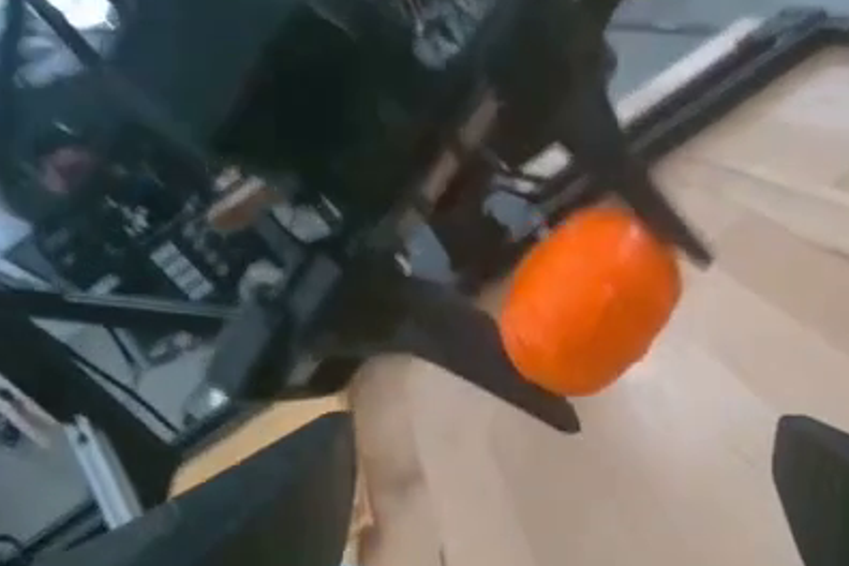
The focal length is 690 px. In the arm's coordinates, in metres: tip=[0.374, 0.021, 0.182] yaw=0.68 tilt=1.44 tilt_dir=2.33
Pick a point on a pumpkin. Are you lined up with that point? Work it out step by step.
Pumpkin: at (592, 301)
Going straight down, the gripper lands: below the picture
Gap right in the picture ~ 0.002 m
Gap up in the picture ~ 0.076 m
Picture right, in the arm's axes = (cos(yaw), sin(yaw)) = (cos(0.68), sin(0.68)) = (0.778, 0.629)
Picture up, in the arm's axes = (-sin(yaw), cos(yaw)) = (-0.629, 0.778)
Move = gap right * picture right + gap up * picture up = 0.002 * (0.778, 0.629) + 0.076 * (-0.629, 0.778) = (-0.046, 0.060) m
Target = tip + move = (0.374, 0.021) + (-0.046, 0.060) = (0.328, 0.081) m
Distance to move = sqrt((-0.046)**2 + 0.060**2) = 0.076 m
Lined up (within 0.02 m)? 0.076 >= 0.02, so no
